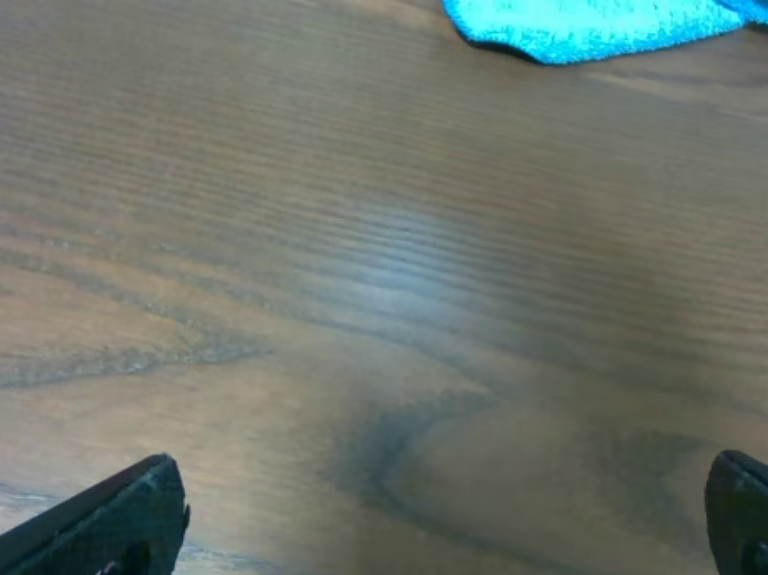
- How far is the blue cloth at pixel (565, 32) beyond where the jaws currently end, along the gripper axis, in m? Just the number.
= 0.227
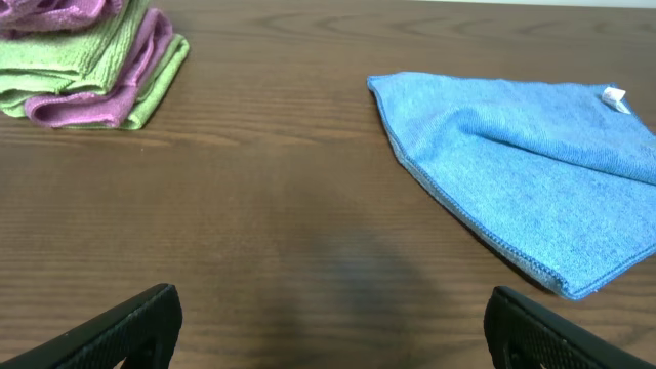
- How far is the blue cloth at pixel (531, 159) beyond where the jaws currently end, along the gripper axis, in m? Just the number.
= 0.214
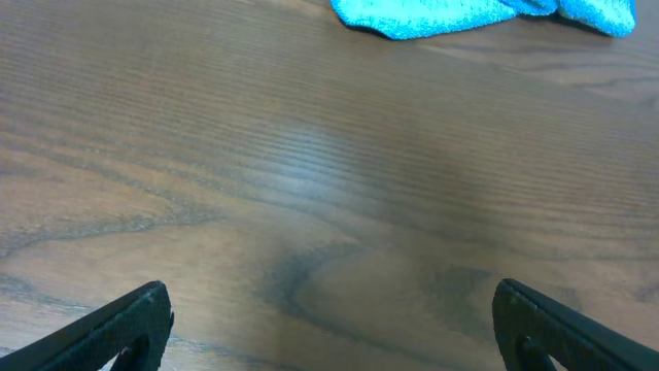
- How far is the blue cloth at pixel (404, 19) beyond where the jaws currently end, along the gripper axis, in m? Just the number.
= 0.227
